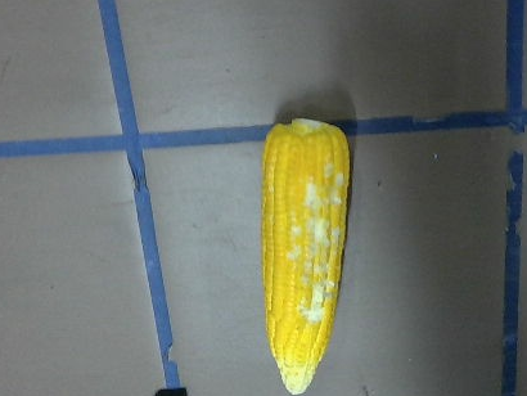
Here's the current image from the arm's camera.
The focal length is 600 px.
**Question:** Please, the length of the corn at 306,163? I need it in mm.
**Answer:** 177 mm or so.

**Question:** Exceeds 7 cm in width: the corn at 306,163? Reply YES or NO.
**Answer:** NO.

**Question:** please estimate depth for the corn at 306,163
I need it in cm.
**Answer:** 33.7 cm or so.

